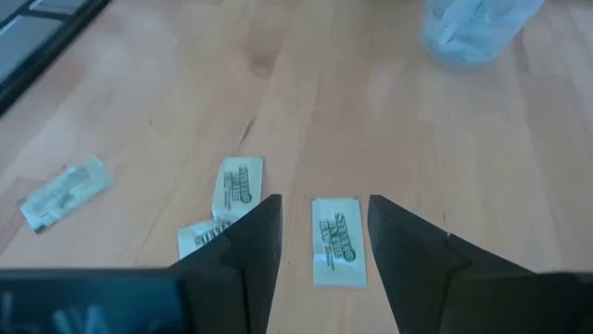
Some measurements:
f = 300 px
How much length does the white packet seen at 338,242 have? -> 6.2 cm
